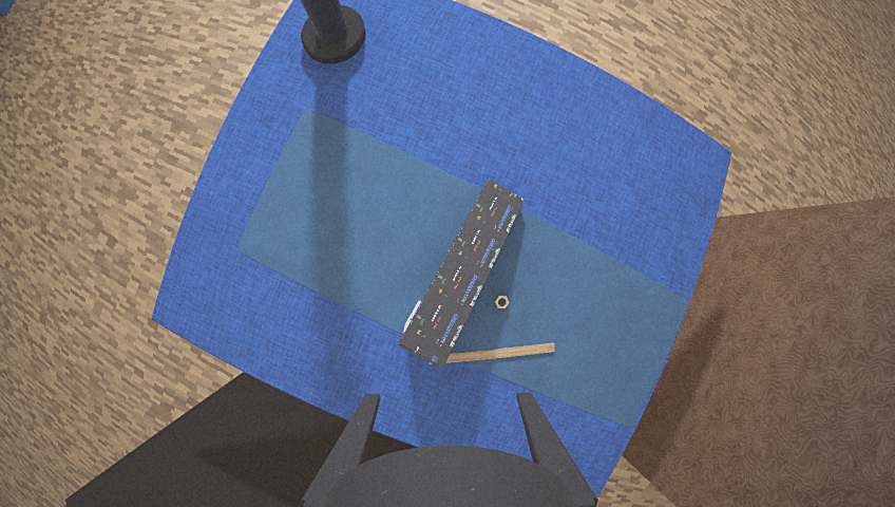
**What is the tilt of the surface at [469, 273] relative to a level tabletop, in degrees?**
~20 deg

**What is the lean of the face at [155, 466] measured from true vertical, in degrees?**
~0 deg

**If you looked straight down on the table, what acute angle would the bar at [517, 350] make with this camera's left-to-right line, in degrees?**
~4 deg

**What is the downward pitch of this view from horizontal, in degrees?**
~86 deg

